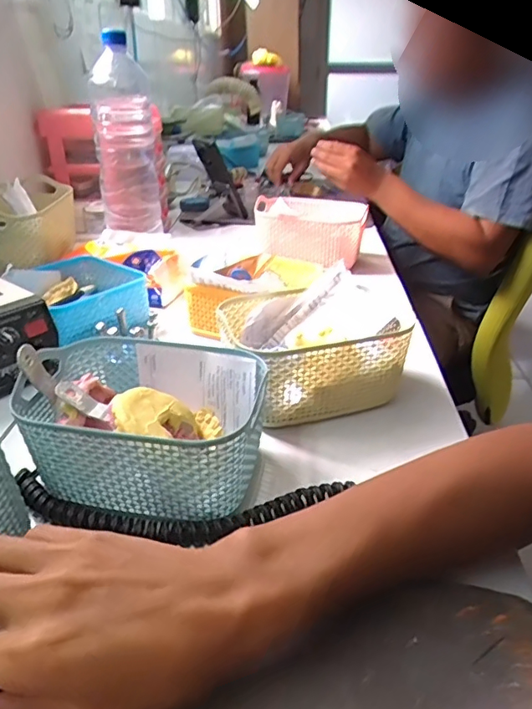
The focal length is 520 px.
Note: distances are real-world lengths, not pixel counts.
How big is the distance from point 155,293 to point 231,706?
0.503 metres

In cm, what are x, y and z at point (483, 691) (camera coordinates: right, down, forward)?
(11.1, 17.3, 26.8)

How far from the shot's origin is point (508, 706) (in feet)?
0.860

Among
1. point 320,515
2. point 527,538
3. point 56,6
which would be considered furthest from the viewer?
point 56,6

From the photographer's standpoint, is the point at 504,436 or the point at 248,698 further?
the point at 504,436

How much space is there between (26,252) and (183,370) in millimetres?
330

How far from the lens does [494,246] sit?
3.164 feet

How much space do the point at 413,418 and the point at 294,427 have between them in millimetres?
110

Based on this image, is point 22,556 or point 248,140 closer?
point 22,556

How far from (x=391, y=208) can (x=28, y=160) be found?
0.632 meters

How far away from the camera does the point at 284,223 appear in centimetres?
76.2

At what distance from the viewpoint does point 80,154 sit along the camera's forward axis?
0.836 meters

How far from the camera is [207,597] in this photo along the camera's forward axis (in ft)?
0.794

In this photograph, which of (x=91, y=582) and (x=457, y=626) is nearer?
(x=91, y=582)

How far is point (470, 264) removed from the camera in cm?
102.3

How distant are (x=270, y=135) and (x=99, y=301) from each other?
1.308 m

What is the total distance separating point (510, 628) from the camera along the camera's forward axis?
0.975 ft

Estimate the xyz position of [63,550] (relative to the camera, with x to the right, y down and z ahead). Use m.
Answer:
(-0.096, 0.092, 0.247)

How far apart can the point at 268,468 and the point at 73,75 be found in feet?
2.825

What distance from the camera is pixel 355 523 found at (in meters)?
0.276

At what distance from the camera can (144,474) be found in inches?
13.29

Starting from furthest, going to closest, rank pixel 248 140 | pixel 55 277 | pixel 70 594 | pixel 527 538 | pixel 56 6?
pixel 248 140 > pixel 56 6 > pixel 55 277 > pixel 527 538 > pixel 70 594

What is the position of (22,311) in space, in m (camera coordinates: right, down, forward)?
(-0.225, -0.040, 0.484)
